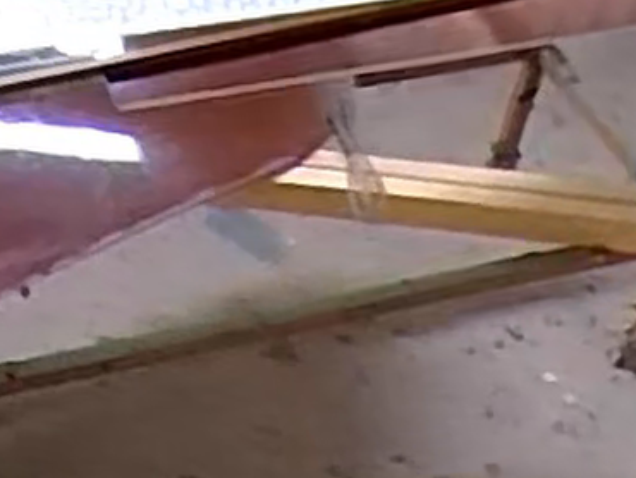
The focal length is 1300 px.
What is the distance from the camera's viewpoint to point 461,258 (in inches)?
80.89

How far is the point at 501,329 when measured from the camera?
213.2 cm

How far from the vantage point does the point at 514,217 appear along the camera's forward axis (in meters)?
1.850

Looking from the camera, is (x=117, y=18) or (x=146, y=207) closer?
(x=117, y=18)

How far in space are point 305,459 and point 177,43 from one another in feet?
2.846

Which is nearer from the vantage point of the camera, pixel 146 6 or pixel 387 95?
pixel 146 6

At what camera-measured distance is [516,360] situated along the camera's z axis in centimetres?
210.1

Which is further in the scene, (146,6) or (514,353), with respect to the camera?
(514,353)

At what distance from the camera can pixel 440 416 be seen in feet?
6.668

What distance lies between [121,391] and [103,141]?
1.731ft

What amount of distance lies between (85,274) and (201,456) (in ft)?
1.261

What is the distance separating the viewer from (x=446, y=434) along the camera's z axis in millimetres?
2007

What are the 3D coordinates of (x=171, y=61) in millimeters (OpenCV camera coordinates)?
(-140, -169, 1238)

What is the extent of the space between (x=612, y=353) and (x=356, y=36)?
3.301ft

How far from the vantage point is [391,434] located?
199.1cm

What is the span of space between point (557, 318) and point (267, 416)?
1.791 ft

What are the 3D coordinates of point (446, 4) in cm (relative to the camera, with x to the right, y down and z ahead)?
(13.0, -24.0, 136.2)

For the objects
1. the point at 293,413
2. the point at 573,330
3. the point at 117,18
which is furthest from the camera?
the point at 573,330

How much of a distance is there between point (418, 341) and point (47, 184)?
2.209ft

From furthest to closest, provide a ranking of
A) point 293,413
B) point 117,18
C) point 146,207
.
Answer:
point 293,413 > point 146,207 > point 117,18

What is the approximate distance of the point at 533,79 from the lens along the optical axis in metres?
2.318

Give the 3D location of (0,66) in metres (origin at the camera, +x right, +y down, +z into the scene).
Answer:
(-0.301, -0.164, 1.219)

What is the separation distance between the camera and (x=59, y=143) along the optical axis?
2.312m
